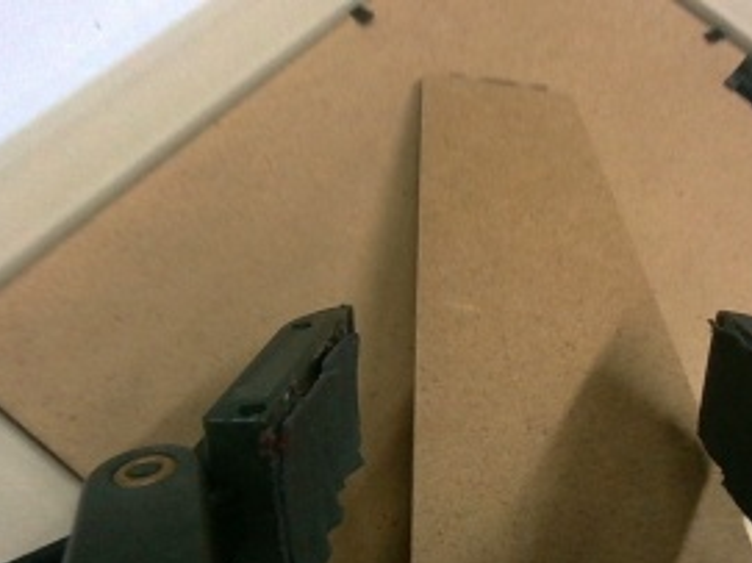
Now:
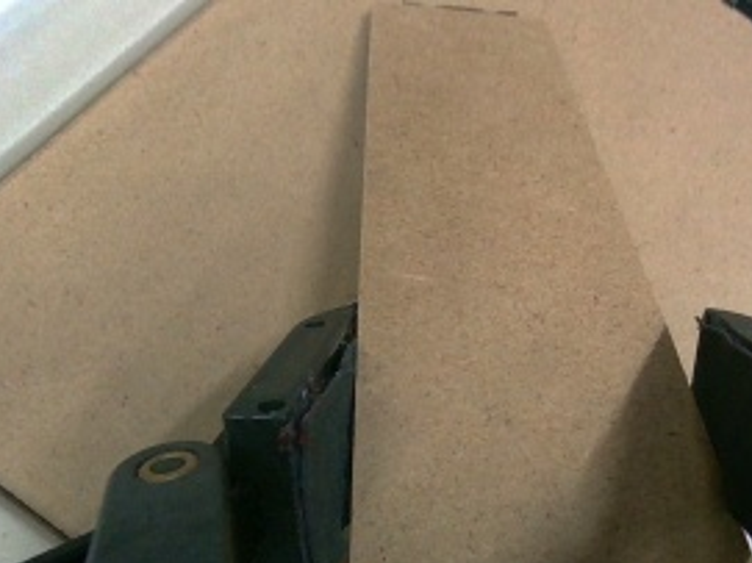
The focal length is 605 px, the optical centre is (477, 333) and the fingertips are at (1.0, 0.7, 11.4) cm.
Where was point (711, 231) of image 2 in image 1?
[712, 283]
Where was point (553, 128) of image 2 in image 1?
[580, 187]
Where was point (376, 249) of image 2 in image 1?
[431, 281]
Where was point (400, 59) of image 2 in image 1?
[449, 122]
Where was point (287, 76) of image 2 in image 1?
[346, 132]
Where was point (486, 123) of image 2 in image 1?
[523, 180]
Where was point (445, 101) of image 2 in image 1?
[487, 159]
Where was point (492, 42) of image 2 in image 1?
[527, 112]
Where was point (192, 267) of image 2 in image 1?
[259, 294]
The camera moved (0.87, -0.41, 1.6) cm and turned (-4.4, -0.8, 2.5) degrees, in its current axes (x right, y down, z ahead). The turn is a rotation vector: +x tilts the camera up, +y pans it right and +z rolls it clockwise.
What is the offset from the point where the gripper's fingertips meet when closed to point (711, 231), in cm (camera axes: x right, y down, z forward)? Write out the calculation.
Same point in image 1: (712, 283)
Lens distortion: small, but there's too little parallax to triangulate reliably
Estimated depth ~ 13.8 cm
Right of the camera = (x - centre x) * depth / focal length = (711 - 477) * 13.8 / 605 = 5.3 cm
Down from the camera = (y - centre y) * depth / focal length = (231 - 333) * 13.8 / 605 = -2.3 cm
Offset = (right, down, depth) - fingertips = (5.3, -2.3, 13.8) - (1.0, 0.7, 11.4) = (4.3, -3.0, 2.4) cm
If I closed now, would that point be between the fingertips? no
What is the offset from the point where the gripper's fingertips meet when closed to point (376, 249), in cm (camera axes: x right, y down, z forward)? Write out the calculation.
Same point in image 1: (431, 281)
Lens distortion: small
With the camera's turn undone = (431, 281) rotated by (4.4, 0.8, -2.5) degrees = (436, 236)
Parallax in x = 436 - 376 = 60 px
Pixels from centre = 436 - 477 = -41 px
Depth = (focal length * move right - pixels from centre * move ahead) / parallax = (605 * 0.87 - (-41) * 1.6) / 60 = (526.35 - (-65.6)) / 60 = 591.95 / 60 = 9.9 cm
Right of the camera = (x - centre x) * depth / focal length = (376 - 477) * 9.9 / 605 = -1.7 cm
Down from the camera = (y - centre y) * depth / focal length = (249 - 333) * 9.9 / 605 = -1.4 cm
Offset = (right, down, depth) - fingertips = (-1.7, -1.4, 9.9) - (1.0, 0.7, 11.4) = (-2.7, -2.1, -1.5) cm
If I closed now, would that point be between the fingertips? no
